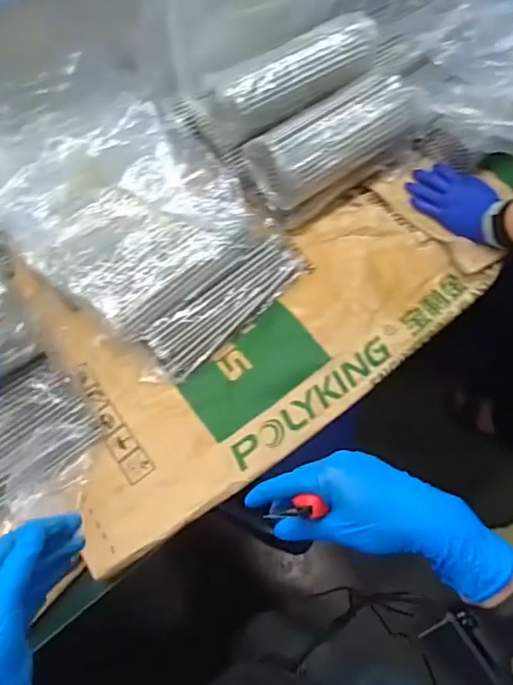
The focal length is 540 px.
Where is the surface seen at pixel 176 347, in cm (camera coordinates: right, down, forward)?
(-10.6, 0.2, 70.2)

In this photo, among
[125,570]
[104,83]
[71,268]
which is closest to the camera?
[125,570]

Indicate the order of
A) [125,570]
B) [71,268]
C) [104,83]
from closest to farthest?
[125,570] < [71,268] < [104,83]

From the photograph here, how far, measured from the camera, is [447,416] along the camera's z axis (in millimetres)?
1442

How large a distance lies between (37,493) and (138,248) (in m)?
0.316

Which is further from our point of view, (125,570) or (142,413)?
(142,413)

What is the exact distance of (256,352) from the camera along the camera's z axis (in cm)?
72.1

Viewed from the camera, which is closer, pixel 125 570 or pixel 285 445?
pixel 125 570

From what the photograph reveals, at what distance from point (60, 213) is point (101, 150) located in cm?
10.3

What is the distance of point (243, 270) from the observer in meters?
0.742

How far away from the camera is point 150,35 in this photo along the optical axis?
0.692 meters

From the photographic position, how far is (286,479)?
0.441m

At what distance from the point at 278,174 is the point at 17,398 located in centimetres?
43.0

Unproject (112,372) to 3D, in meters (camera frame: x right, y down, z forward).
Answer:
(-0.191, 0.035, 0.709)

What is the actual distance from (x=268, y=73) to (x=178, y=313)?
0.360 m

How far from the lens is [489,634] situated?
371 millimetres

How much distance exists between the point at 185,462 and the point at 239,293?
227 millimetres

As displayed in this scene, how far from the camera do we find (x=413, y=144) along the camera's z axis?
82.4 centimetres

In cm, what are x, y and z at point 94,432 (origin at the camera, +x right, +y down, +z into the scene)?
(-20.0, 10.5, 66.8)

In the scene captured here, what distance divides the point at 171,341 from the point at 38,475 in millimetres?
219

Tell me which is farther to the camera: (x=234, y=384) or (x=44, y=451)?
(x=234, y=384)

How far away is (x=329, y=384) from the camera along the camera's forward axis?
70.9 centimetres

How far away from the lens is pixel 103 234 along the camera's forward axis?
27.60 inches
